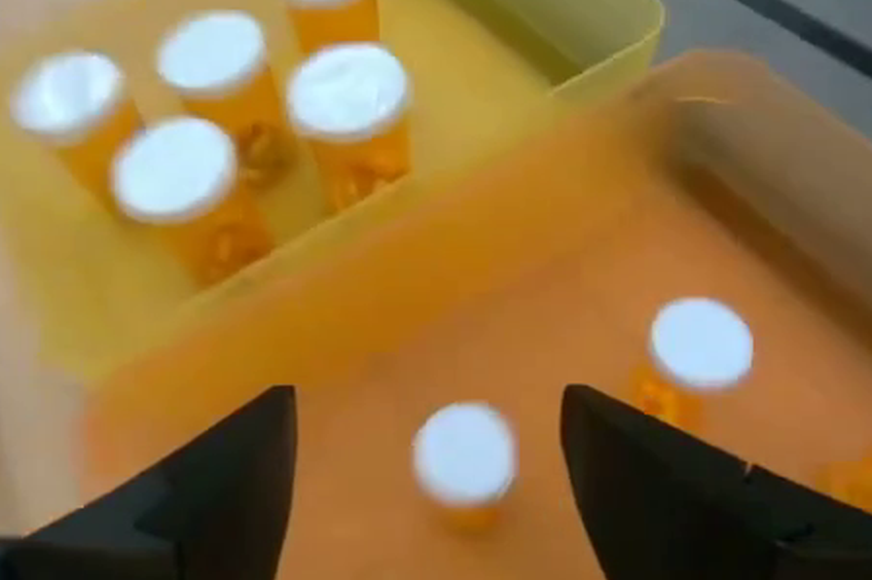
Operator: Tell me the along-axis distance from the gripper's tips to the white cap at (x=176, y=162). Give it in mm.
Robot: Roughly 133 mm.
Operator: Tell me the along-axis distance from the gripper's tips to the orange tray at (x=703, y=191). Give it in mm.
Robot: Roughly 161 mm.
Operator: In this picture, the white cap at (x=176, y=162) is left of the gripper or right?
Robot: Left.
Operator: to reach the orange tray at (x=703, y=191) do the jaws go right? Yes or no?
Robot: Yes.
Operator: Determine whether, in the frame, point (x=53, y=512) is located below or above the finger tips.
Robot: Below.
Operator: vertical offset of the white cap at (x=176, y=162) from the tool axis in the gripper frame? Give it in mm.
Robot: 23 mm up.
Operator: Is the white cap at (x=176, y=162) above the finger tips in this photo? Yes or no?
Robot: Yes.
